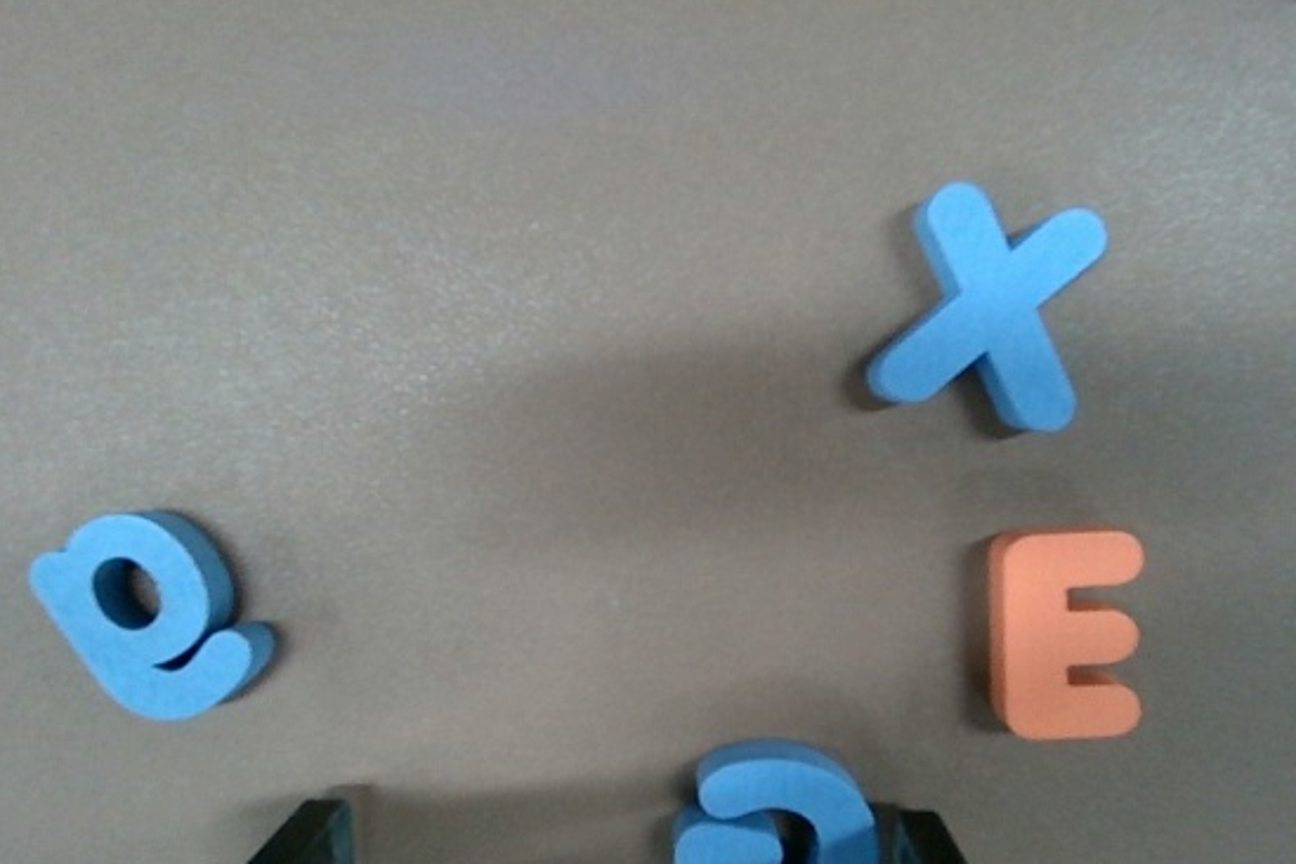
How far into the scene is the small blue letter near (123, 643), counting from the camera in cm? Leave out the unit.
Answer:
13.8
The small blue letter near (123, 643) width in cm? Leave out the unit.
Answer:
2.5
